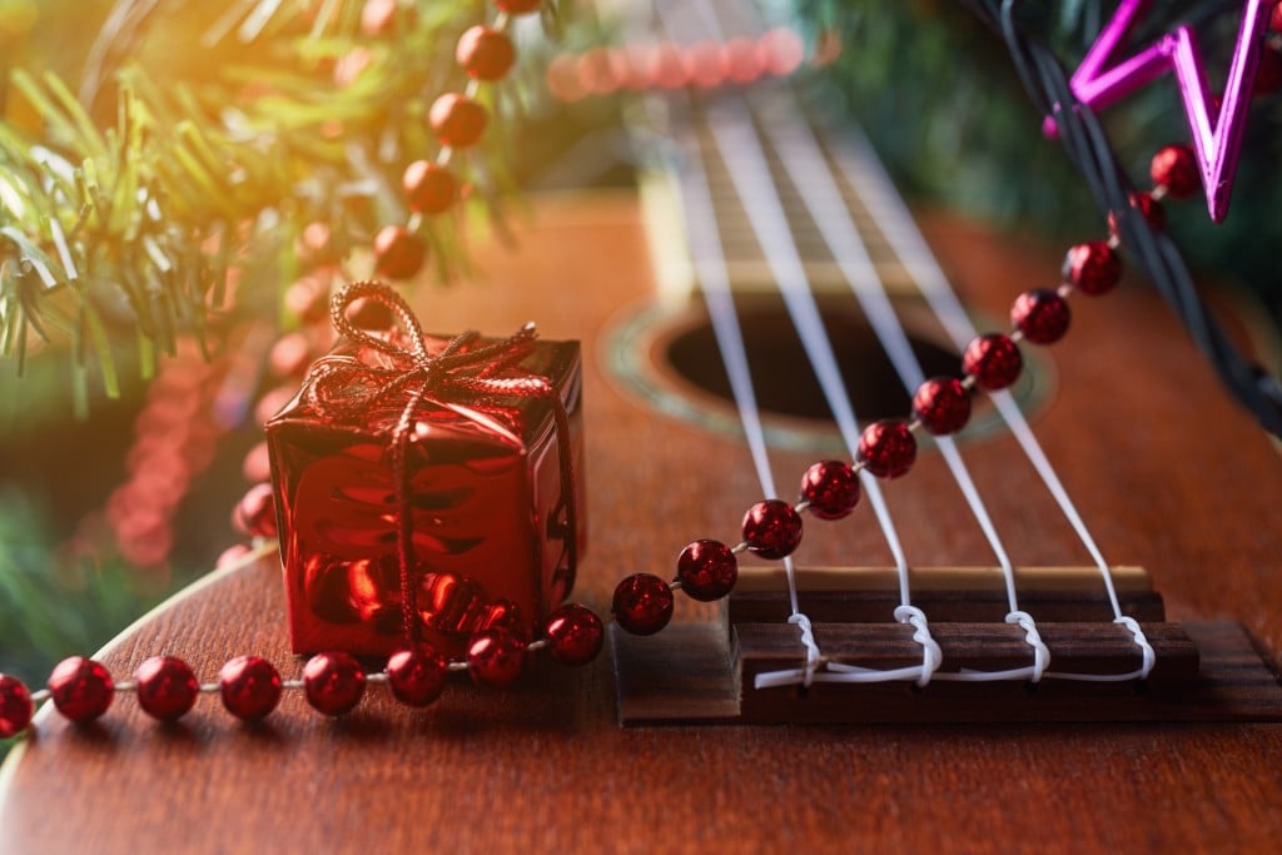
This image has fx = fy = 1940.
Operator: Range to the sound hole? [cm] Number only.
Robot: 35.9
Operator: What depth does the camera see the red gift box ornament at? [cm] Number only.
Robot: 20.9
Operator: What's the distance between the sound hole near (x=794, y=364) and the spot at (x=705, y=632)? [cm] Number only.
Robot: 13.5
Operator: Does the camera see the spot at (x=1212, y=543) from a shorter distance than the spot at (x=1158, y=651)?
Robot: No
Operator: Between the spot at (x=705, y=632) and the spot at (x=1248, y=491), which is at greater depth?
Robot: spot at (x=1248, y=491)
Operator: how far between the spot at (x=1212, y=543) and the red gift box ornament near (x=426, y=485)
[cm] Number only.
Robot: 11.4
